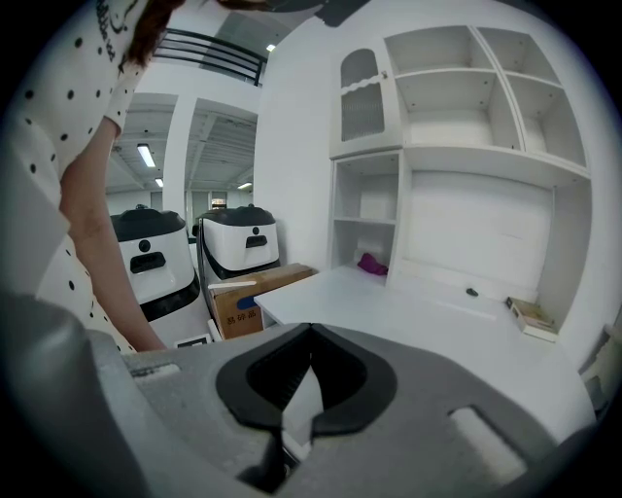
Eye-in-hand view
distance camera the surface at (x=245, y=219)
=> 0.912 m.
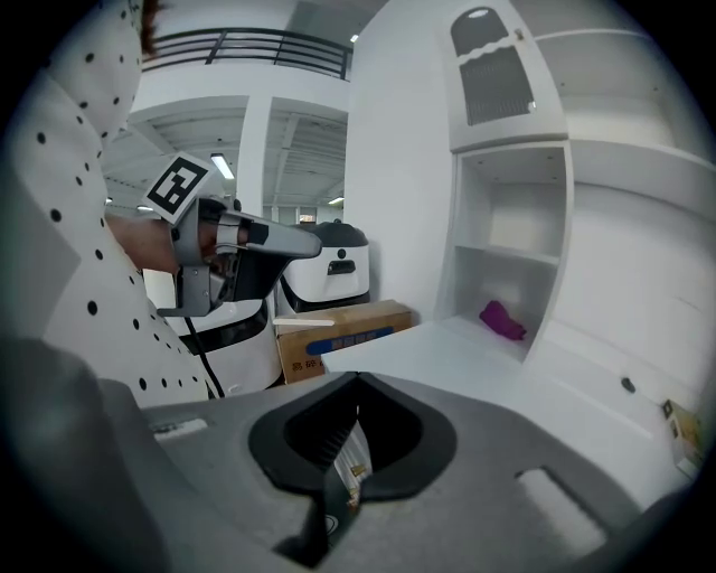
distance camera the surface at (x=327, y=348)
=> 0.644 m.
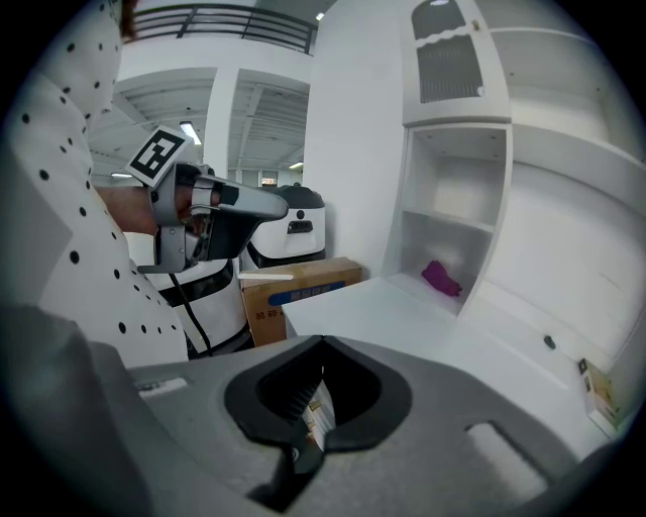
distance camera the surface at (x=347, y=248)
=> 1.054 m.
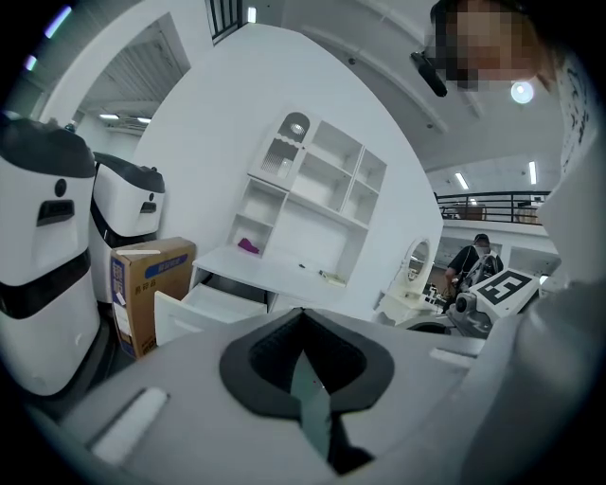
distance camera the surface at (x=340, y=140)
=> 1.064 m.
